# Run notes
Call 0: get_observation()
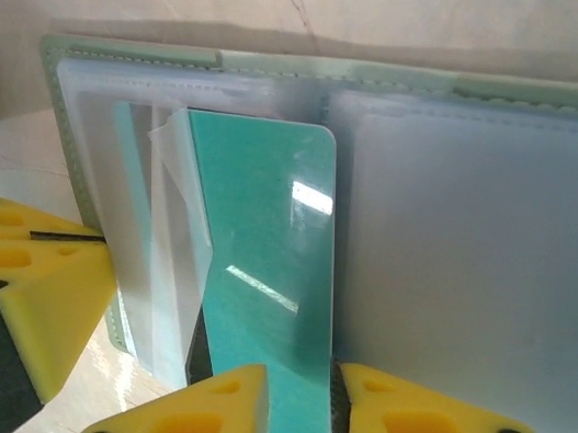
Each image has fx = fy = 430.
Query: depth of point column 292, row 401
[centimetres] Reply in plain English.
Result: Depth: 10.6 cm.
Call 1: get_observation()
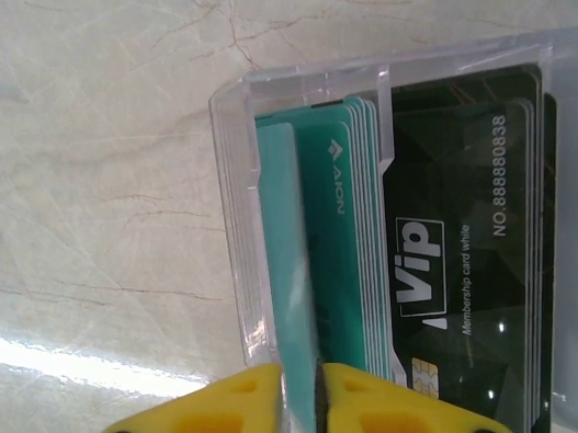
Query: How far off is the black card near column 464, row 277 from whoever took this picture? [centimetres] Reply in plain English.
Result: Somewhere near 10.2 cm.
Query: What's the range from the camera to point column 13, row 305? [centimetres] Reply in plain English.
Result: I'd estimate 16.9 cm.
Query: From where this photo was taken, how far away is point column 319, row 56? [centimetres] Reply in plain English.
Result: Roughly 14.6 cm from the viewpoint.
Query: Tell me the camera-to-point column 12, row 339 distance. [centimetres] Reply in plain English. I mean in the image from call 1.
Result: Roughly 17.2 cm.
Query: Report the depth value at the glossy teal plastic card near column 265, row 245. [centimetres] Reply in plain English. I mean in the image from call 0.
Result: Approximately 9.1 cm.
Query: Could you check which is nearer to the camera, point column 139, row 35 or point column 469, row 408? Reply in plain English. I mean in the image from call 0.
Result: Looks like point column 469, row 408.
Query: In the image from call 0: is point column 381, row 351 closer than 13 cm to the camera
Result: yes
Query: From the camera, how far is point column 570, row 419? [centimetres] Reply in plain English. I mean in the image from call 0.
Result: 8.4 cm.
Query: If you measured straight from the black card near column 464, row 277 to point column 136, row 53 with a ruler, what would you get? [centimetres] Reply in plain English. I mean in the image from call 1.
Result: Somewhere around 12.7 cm.
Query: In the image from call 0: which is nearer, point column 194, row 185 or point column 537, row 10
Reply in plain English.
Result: The closer one is point column 537, row 10.
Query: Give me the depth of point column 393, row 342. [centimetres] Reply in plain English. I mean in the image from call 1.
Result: It's 11.6 cm away.
